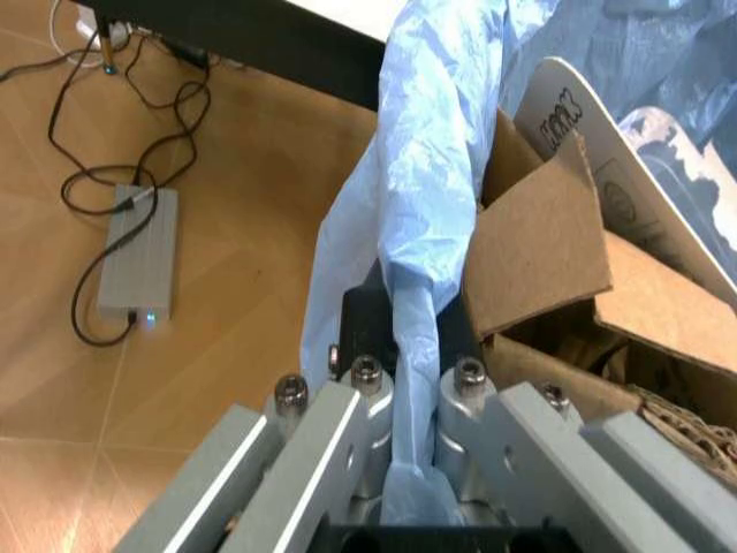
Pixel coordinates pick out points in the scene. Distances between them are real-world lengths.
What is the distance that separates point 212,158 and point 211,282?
0.992ft

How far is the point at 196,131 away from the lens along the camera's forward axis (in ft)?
3.493

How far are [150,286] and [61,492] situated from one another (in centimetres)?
32.4

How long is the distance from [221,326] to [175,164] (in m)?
0.382

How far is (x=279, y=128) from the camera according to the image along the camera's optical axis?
1180 millimetres

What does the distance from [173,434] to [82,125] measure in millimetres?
659

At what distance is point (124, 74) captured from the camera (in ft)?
3.465

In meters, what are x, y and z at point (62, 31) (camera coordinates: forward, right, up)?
(1.033, -0.845, 0.520)

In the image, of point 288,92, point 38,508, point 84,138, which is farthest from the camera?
point 288,92

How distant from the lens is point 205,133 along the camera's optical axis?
107.3cm

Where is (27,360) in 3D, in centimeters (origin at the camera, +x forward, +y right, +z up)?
(72.2, -66.0, -11.7)

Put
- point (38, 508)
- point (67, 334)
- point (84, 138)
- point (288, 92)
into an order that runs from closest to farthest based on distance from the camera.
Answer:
point (38, 508) < point (67, 334) < point (84, 138) < point (288, 92)

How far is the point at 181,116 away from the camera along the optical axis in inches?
42.05

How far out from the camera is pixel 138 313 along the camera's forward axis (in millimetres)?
811

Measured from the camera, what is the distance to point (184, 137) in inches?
41.15

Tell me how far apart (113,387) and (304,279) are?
46.1 cm

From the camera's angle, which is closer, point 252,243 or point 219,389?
point 219,389

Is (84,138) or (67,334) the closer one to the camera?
(67,334)

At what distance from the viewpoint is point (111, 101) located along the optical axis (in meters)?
1.005

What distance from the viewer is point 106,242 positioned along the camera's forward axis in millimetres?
857

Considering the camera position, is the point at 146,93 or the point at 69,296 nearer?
the point at 69,296

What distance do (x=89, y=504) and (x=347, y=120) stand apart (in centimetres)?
105.3

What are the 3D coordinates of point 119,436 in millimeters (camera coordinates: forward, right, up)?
(727, -483, -230)
